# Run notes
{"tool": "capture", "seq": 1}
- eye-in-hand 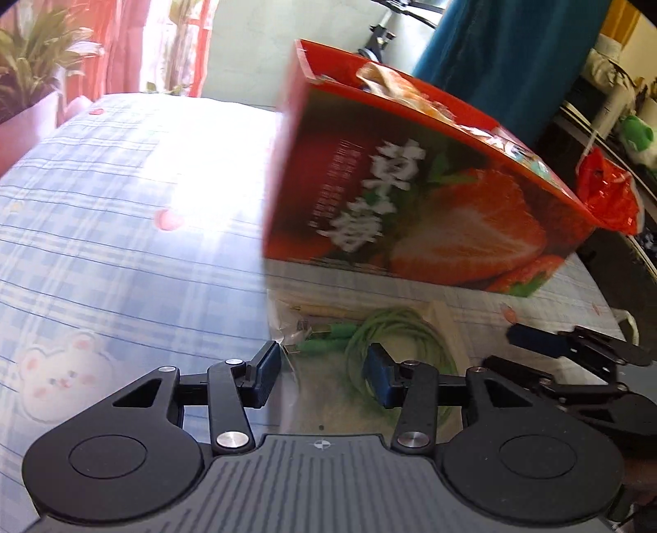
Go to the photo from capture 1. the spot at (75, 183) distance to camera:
20.1 cm.
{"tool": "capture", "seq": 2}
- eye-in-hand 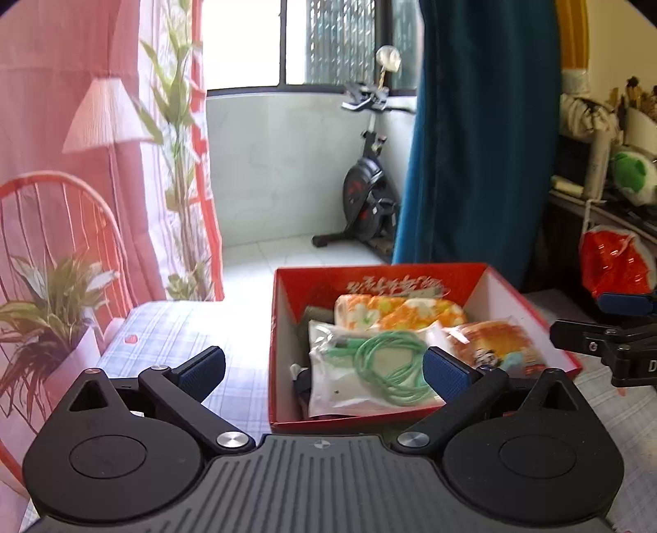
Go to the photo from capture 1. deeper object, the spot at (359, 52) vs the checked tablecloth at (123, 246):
The spot at (359, 52).
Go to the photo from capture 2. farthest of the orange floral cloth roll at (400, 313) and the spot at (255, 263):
The spot at (255, 263).
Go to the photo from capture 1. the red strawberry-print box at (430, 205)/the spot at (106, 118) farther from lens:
The spot at (106, 118).
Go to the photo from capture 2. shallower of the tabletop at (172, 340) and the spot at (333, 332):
The spot at (333, 332).
